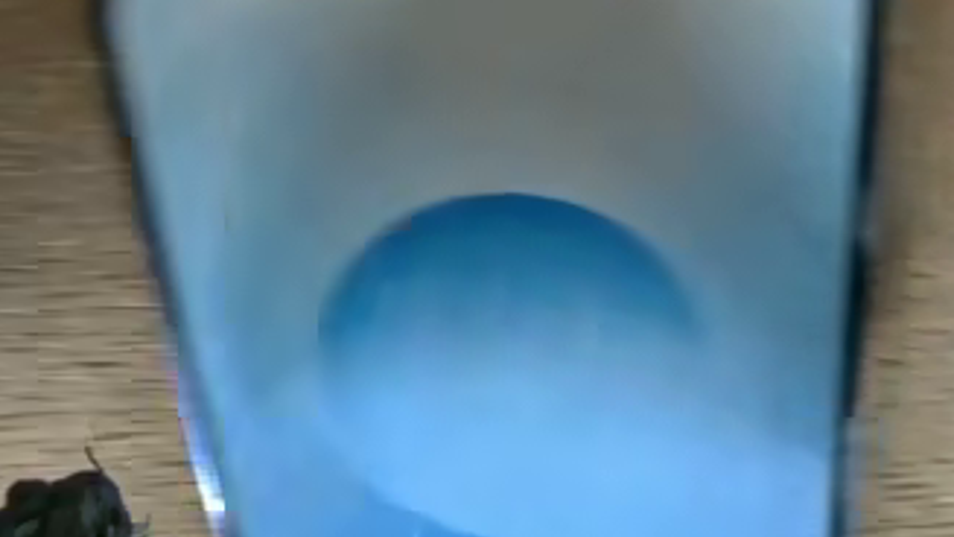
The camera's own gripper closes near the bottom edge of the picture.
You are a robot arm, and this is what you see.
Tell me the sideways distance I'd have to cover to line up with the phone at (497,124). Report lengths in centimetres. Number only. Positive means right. -1.0
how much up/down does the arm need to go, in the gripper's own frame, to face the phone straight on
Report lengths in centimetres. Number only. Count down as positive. -3.6
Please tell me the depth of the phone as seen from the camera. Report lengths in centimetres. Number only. 9.8
